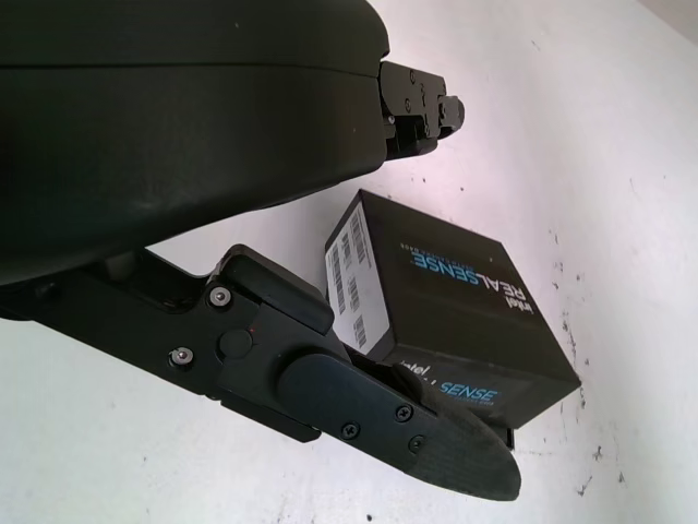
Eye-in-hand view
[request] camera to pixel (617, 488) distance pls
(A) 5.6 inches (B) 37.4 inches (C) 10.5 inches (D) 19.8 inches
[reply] (C)
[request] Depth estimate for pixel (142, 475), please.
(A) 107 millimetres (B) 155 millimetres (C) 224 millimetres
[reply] (B)
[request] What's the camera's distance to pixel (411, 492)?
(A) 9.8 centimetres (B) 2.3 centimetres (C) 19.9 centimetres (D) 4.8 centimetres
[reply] (C)
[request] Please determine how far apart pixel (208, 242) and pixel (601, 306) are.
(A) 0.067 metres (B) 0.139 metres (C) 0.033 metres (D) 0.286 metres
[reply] (D)
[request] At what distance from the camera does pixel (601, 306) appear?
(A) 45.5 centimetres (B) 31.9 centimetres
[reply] (B)
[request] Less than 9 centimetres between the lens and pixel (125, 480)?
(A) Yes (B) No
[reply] (B)
